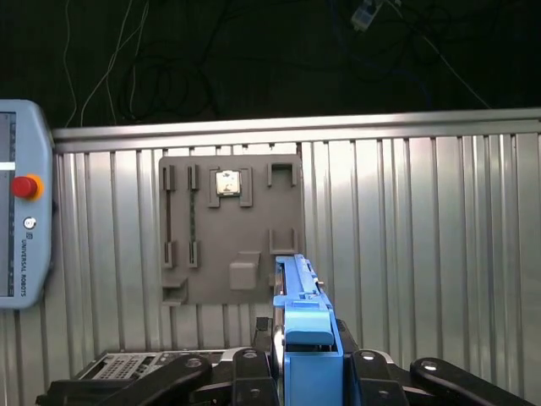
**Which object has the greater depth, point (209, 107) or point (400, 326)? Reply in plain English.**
Between point (209, 107) and point (400, 326), the greater distance from the camera belongs to point (209, 107).

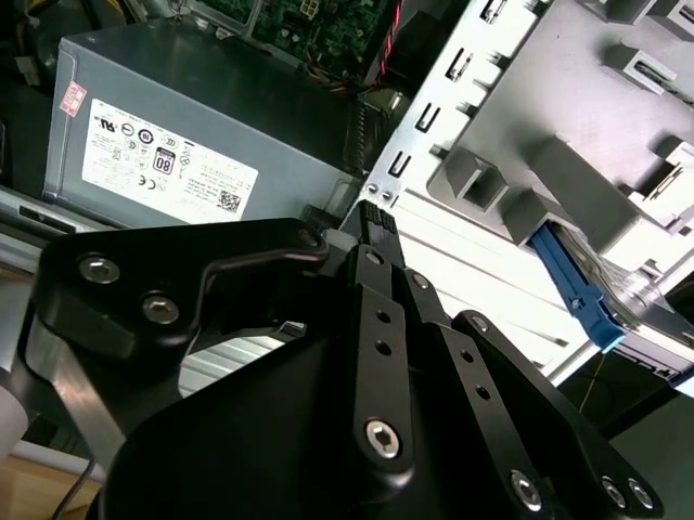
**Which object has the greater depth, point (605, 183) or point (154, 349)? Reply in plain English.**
Between point (605, 183) and point (154, 349), the greater distance from the camera belongs to point (605, 183).

